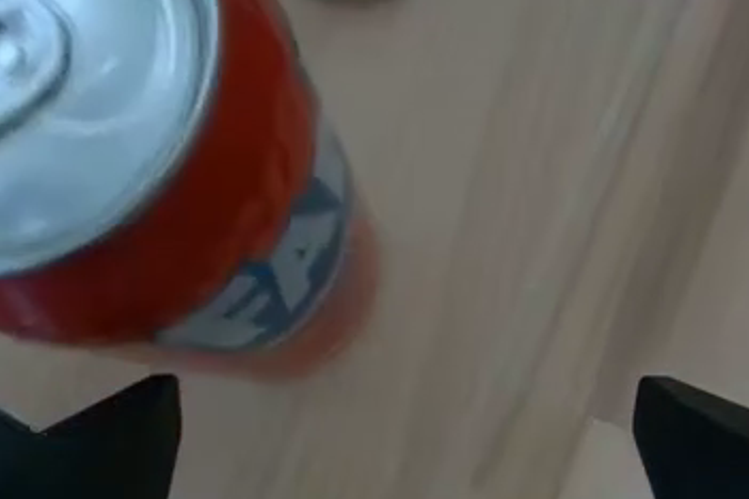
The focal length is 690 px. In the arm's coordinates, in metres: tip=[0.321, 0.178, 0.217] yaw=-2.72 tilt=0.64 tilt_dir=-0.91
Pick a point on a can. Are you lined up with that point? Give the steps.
Can: pixel (77, 148)
Spot straight below the gripper: (449, 442)
Offset right in the image ~ -0.033 m
Offset up in the image ~ 0.025 m
Image right, in the arm's axes = (cos(yaw), sin(yaw)) = (cos(-2.72), sin(-2.72)) = (-0.912, -0.409)
Image up, in the arm's axes = (-sin(yaw), cos(yaw)) = (0.409, -0.912)
Move = offset right * image right + offset up * image up = -0.033 * (-0.912, -0.409) + 0.025 * (0.409, -0.912) = (0.040, -0.009) m
Target = tip + move = (0.321, 0.178) + (0.040, -0.009) = (0.361, 0.169) m
Length of the move = sqrt(0.040**2 + (-0.009)**2) = 0.041 m
Lined up (within 0.02 m)? 0.041 >= 0.02, so no
